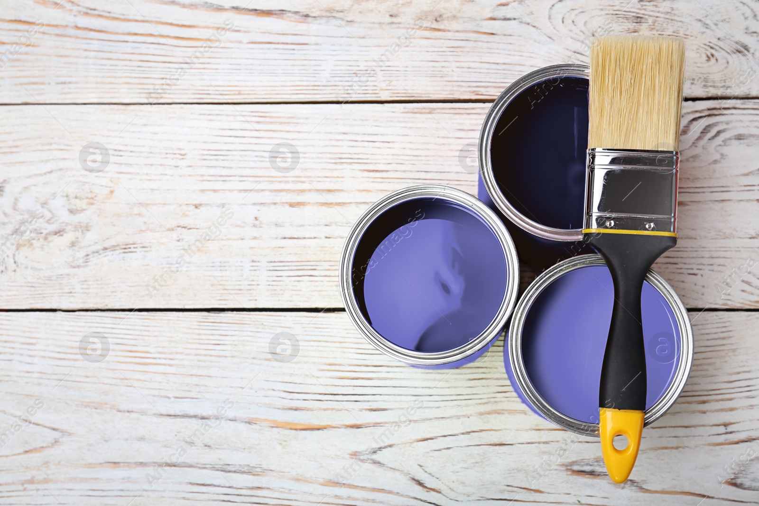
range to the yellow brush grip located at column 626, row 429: 37 cm.
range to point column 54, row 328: 51 cm.
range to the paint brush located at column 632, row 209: 37 cm.
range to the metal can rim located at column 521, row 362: 41 cm.
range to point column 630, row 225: 37 cm.
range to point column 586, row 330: 42 cm.
